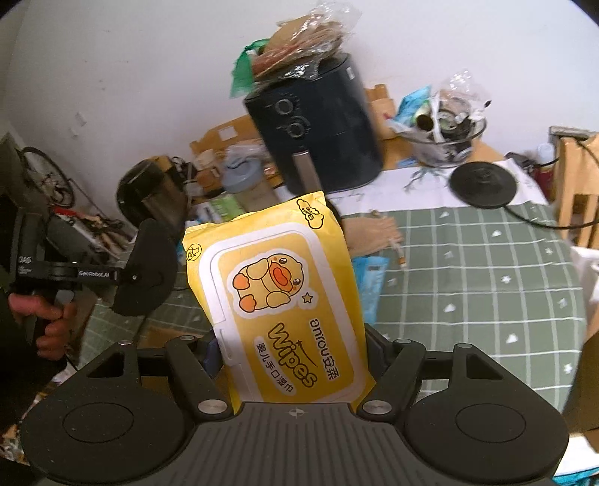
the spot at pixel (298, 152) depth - 20.5 inches
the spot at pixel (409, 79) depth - 25.3 inches
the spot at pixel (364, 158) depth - 22.4 inches
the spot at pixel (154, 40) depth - 28.4 inches
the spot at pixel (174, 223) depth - 30.9 inches
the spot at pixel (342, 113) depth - 19.3 inches
